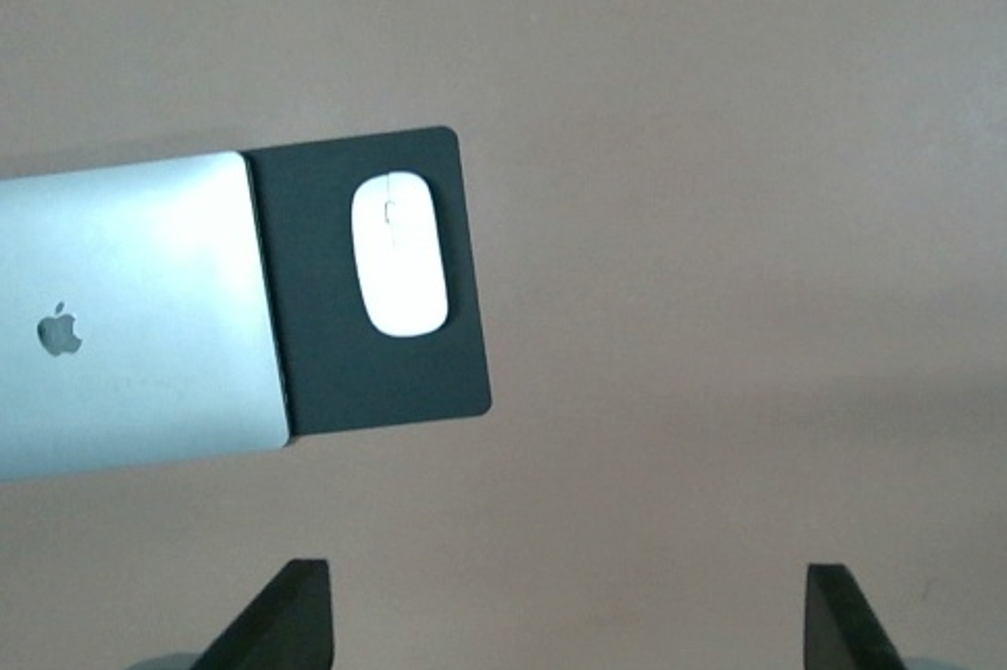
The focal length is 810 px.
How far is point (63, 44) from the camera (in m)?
0.557
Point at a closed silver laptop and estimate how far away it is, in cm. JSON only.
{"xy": [100, 325], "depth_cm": 56.5}
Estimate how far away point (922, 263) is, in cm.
57.9
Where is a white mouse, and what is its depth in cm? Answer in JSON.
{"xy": [398, 252], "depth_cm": 56.2}
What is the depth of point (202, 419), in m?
0.572
